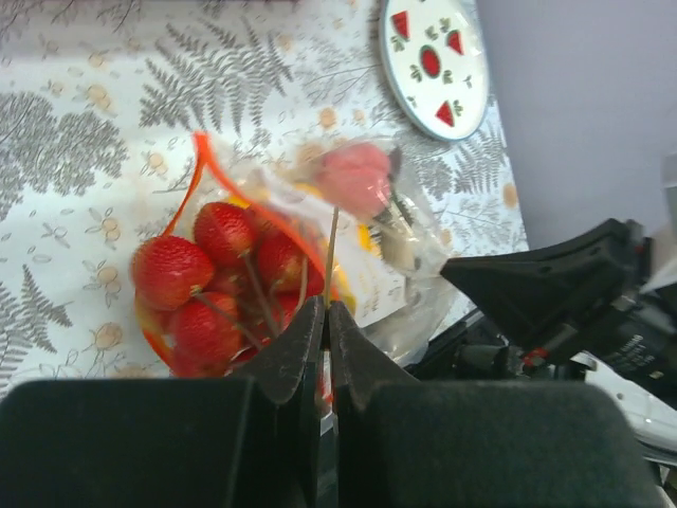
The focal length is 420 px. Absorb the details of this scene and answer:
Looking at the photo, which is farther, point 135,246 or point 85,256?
point 135,246

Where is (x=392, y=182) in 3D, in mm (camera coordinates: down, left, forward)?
(-67, -56, 369)

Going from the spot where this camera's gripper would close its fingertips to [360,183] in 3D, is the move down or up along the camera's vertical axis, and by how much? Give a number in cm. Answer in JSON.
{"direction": "up", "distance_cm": 8.1}

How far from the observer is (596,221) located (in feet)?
2.015

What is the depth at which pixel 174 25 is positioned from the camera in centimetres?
33.4

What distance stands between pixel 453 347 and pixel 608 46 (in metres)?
0.444

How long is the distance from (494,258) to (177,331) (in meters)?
0.225

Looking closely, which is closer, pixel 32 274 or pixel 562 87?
pixel 32 274

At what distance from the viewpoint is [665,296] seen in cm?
25.3

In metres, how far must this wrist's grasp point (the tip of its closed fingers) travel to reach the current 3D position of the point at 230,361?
0.117

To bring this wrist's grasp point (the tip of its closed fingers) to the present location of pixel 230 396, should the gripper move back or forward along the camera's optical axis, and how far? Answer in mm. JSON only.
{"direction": "back", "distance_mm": 117}

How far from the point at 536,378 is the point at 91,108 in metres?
0.468

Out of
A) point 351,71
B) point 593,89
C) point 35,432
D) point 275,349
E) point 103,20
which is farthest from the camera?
point 593,89

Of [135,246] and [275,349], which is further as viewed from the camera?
[135,246]

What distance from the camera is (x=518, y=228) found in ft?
2.119

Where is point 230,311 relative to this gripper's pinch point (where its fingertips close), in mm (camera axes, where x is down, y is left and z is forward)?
(13, 57, 93)

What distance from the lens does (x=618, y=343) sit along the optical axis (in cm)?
25.7

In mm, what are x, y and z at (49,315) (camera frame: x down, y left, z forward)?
(39, 188, 274)

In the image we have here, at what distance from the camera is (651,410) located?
0.405 meters

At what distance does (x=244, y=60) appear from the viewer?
1.218 ft

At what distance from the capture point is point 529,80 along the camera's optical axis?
2.036ft

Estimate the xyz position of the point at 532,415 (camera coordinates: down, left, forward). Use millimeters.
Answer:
(12, -16, 32)

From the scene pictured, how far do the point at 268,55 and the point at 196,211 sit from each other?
0.550 feet

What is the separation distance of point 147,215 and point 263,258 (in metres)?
0.119

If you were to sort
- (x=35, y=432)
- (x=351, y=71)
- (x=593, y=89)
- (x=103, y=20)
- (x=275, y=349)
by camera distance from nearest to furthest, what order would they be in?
(x=35, y=432) → (x=275, y=349) → (x=103, y=20) → (x=351, y=71) → (x=593, y=89)

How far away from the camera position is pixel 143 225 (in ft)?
1.028

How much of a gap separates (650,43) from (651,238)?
406mm
